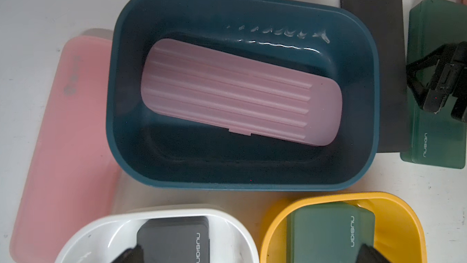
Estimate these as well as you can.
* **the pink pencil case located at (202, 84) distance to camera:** 9.5 inches
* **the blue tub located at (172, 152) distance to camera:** 10.0 inches
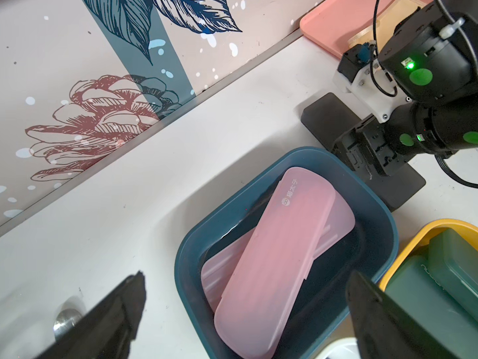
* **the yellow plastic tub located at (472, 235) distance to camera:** 9.9 inches
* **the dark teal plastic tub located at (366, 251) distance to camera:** 11.7 inches
